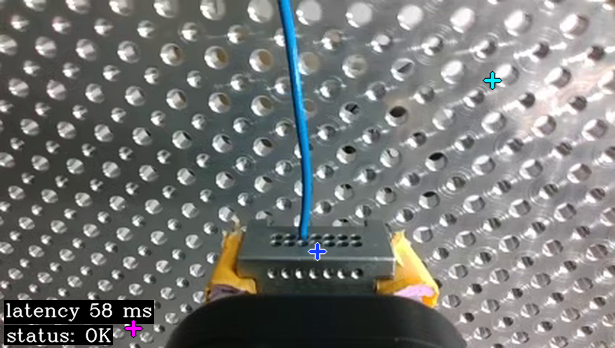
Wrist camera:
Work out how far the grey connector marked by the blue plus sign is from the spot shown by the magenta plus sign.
My estimate is 8.4 inches.
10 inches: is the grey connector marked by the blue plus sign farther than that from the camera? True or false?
False.
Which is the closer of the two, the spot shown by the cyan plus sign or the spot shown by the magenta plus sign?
The spot shown by the cyan plus sign is nearer the lens.
